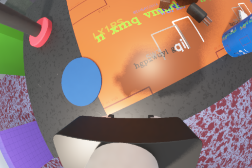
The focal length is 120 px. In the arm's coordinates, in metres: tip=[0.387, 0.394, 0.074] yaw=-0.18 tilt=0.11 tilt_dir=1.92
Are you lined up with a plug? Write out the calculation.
Plug: at (198, 13)
Where the gripper would land: (134, 109)
Offset right in the image ≈ 0.132 m
Offset up in the image ≈ 0.194 m
Image right, in the arm's axes = (cos(yaw), sin(yaw)) = (cos(-0.18), sin(-0.18)) = (0.984, -0.179)
Image up, in the arm's axes = (-sin(yaw), cos(yaw)) = (0.179, 0.984)
Move = offset right × image right + offset up × image up = 0.132 × (0.984, -0.179) + 0.194 × (0.179, 0.984) = (0.165, 0.167) m
New position = tip + move = (0.387, 0.394) + (0.165, 0.167) = (0.552, 0.561) m
Length of the move = √(0.165² + 0.167²) = 0.235 m
Lined up (within 0.02 m)? 0.235 ≥ 0.02, so no
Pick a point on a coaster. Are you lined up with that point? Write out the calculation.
Coaster: at (81, 81)
Where the gripper would land: (134, 109)
Offset right in the image ≈ -0.109 m
Offset up in the image ≈ 0.053 m
Image right, in the arm's axes = (cos(yaw), sin(yaw)) = (cos(-0.18), sin(-0.18)) = (0.984, -0.179)
Image up, in the arm's axes = (-sin(yaw), cos(yaw)) = (0.179, 0.984)
Move = offset right × image right + offset up × image up = -0.109 × (0.984, -0.179) + 0.053 × (0.179, 0.984) = (-0.098, 0.072) m
New position = tip + move = (0.387, 0.394) + (-0.098, 0.072) = (0.289, 0.466) m
Length of the move = √((-0.098)² + 0.072²) = 0.122 m
Lined up (within 0.02 m)? 0.122 ≥ 0.02, so no
